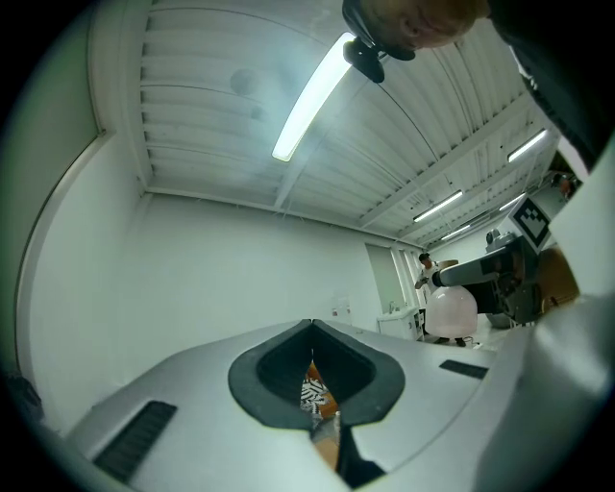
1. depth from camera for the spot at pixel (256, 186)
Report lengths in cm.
about 199.9 centimetres
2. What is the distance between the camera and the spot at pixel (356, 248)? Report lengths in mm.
about 3058 millimetres
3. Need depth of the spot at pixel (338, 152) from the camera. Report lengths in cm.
about 164.9 centimetres
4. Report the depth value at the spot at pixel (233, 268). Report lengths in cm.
about 168.5 centimetres
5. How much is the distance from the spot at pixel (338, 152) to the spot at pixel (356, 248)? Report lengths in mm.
about 1980 millimetres
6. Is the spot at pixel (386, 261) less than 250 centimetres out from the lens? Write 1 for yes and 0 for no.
0
